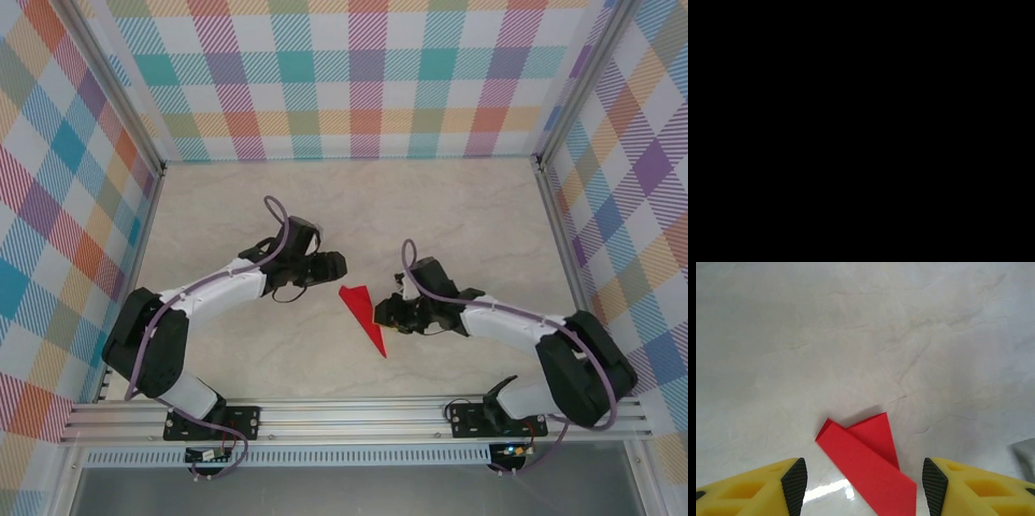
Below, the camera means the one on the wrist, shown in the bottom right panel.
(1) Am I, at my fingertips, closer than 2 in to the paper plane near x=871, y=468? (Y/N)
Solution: N
